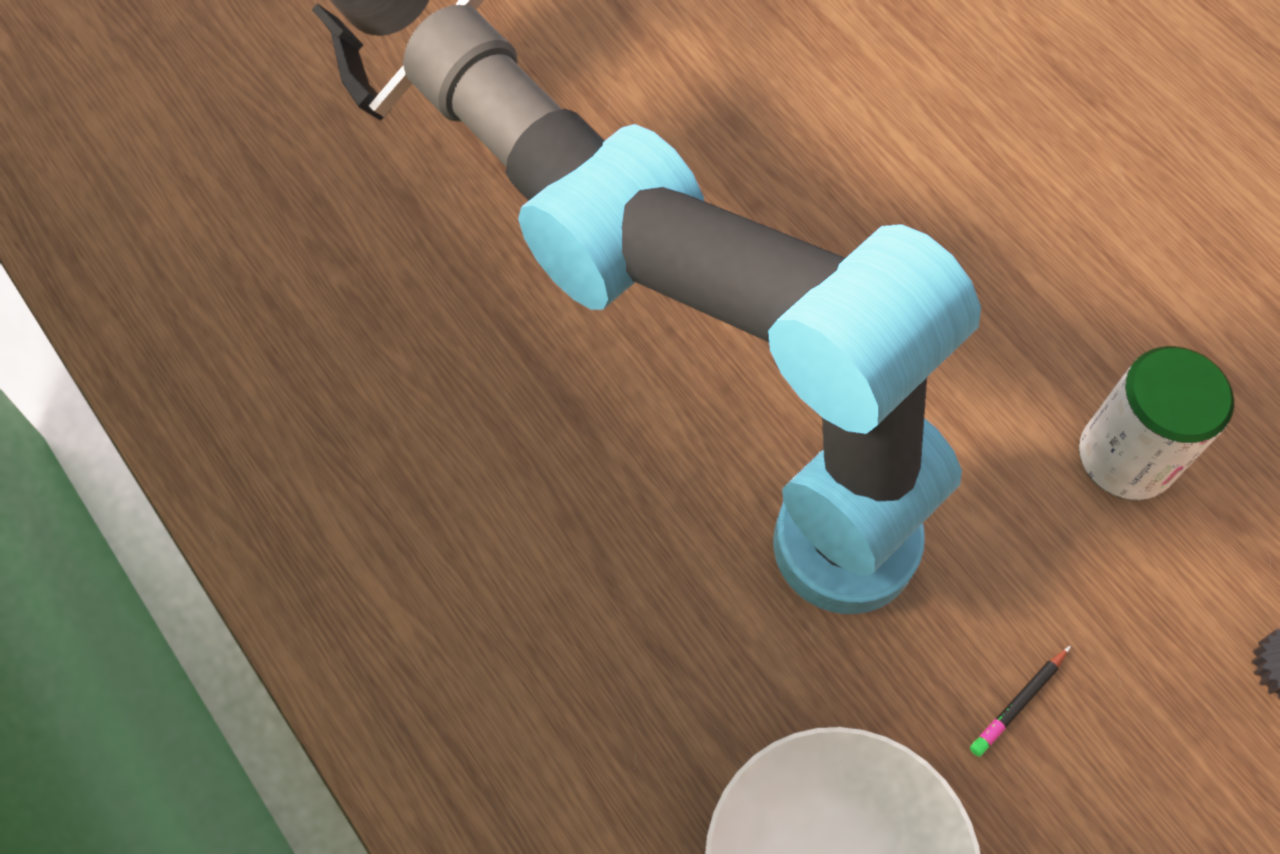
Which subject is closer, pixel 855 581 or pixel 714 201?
pixel 855 581

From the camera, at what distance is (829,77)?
1181mm

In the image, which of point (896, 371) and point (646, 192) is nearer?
point (896, 371)

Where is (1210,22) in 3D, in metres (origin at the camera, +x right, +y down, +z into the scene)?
(0.506, -0.359, 1.217)

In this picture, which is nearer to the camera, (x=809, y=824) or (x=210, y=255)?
(x=809, y=824)

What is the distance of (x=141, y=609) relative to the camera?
1.593m

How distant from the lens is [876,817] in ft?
2.986

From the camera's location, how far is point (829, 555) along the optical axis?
2.981ft

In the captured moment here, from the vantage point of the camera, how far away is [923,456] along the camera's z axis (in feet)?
2.840

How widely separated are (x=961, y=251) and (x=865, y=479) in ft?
1.142

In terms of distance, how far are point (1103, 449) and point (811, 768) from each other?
31.4cm

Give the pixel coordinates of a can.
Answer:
(1156, 422)

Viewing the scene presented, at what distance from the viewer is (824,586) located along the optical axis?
3.108 ft

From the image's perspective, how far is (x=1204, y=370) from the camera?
94.1 cm

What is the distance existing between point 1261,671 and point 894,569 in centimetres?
26.5

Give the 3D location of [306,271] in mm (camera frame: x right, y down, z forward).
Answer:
(-264, -123, 1086)

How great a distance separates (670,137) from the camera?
1.150m

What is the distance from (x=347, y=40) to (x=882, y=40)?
49.3 centimetres
